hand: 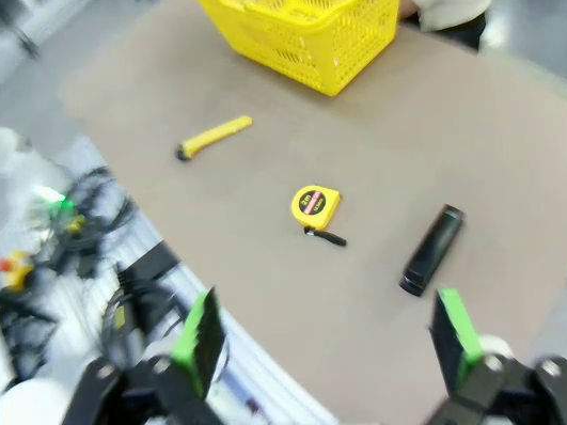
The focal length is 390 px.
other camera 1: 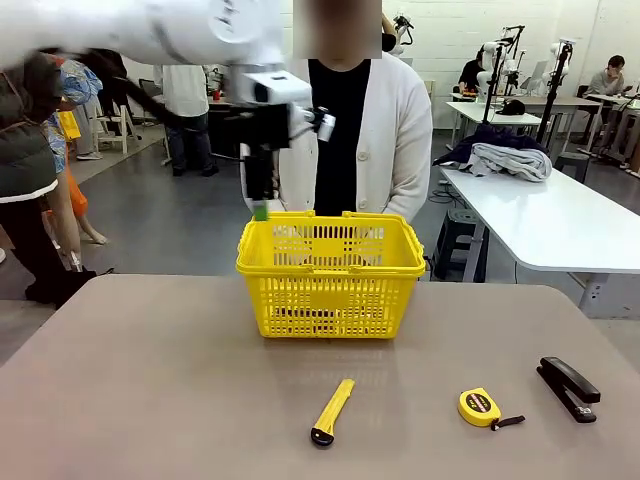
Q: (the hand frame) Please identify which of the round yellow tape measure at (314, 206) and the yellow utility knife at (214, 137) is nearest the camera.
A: round yellow tape measure
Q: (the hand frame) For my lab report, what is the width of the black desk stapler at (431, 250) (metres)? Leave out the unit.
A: 0.035
